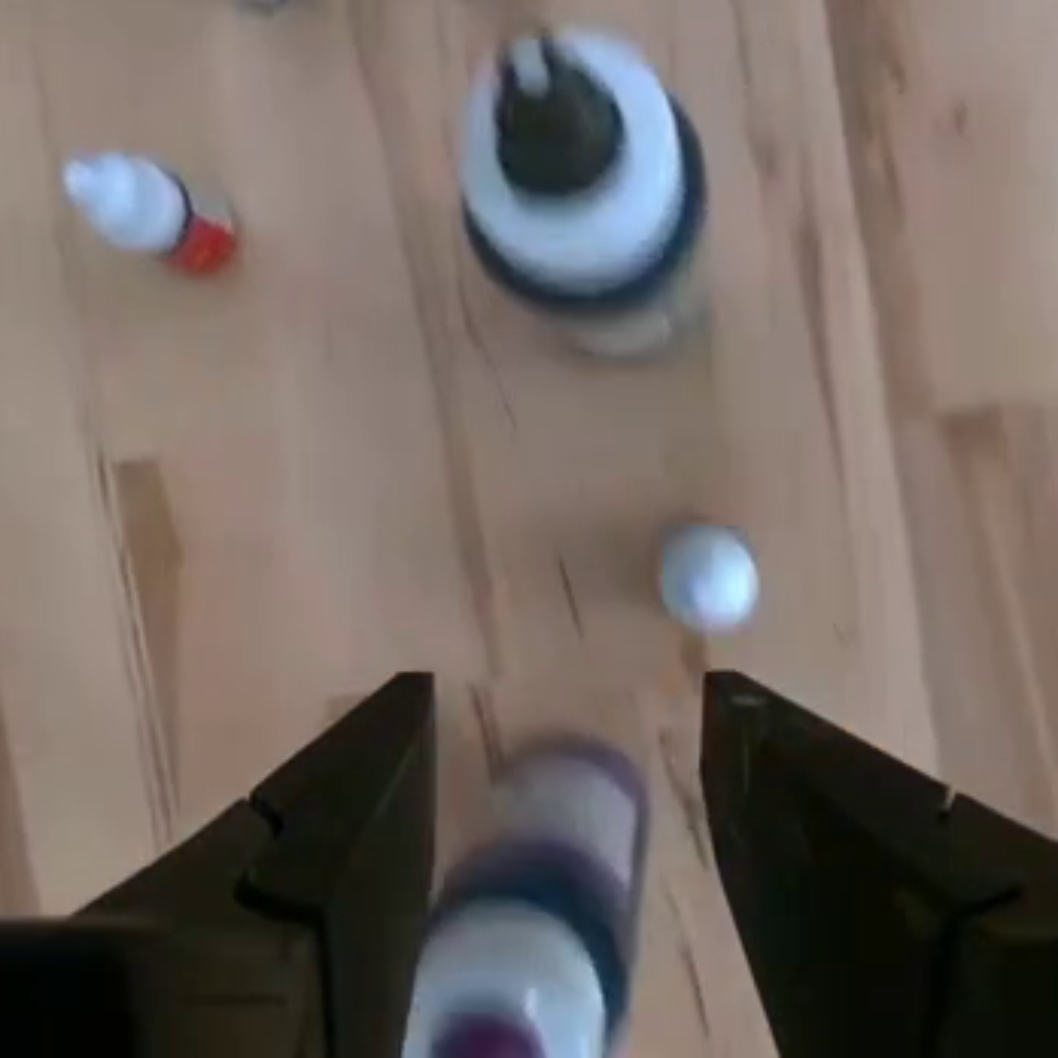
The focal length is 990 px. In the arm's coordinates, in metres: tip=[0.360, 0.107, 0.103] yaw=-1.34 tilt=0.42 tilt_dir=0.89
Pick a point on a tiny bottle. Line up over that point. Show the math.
Tiny bottle: pixel (141, 205)
Going straight down, the gripper lands at: (665, 612)
Offset right in the image ≈ -0.099 m
Offset up in the image ≈ 0.082 m
Image right, in the arm's axes = (cos(yaw), sin(yaw)) = (cos(-1.34), sin(-1.34)) = (0.229, -0.973)
Image up, in the arm's axes = (-sin(yaw), cos(yaw)) = (0.973, 0.229)
Move = offset right × image right + offset up × image up = -0.099 × (0.229, -0.973) + 0.082 × (0.973, 0.229) = (0.057, 0.115) m
Target = tip + move = (0.360, 0.107) + (0.057, 0.115) = (0.417, 0.222) m
Length of the move = √(0.057² + 0.115²) = 0.128 m
Lined up already (within 0.02 m)? 0.128 ≥ 0.02, so no
